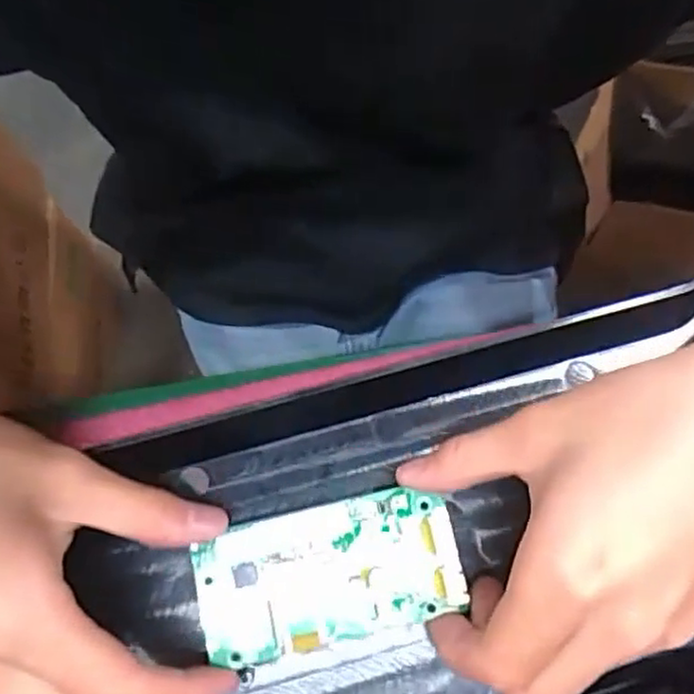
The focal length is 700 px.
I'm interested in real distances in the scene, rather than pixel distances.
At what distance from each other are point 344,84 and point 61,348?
62.6 centimetres

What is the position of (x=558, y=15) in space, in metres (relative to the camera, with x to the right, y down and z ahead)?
(0.094, -0.147, 0.311)

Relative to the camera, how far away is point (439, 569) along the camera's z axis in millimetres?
253

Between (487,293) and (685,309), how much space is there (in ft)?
0.646

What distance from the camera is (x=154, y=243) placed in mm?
460

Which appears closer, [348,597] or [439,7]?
[348,597]

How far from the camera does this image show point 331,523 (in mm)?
260

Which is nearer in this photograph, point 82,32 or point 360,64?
point 82,32

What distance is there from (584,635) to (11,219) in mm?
741

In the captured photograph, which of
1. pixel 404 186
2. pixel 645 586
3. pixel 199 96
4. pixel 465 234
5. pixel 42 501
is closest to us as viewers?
pixel 645 586

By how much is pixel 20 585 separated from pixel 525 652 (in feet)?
0.491

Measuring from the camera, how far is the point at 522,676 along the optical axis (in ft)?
0.686

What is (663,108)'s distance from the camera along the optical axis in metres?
0.930

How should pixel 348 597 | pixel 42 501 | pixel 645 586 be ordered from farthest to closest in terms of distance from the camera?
pixel 348 597
pixel 42 501
pixel 645 586

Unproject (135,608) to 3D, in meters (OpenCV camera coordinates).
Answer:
(-0.082, 0.102, 0.272)

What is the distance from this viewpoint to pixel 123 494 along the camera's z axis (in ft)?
0.790

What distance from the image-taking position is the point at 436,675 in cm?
26.1

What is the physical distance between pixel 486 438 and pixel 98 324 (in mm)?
830

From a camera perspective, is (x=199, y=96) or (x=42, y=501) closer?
(x=42, y=501)

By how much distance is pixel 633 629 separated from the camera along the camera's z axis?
19.4 cm

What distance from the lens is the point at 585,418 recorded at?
213mm

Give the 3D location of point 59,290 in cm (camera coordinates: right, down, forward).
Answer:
(-35.1, -6.9, 85.3)

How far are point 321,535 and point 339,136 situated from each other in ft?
0.722
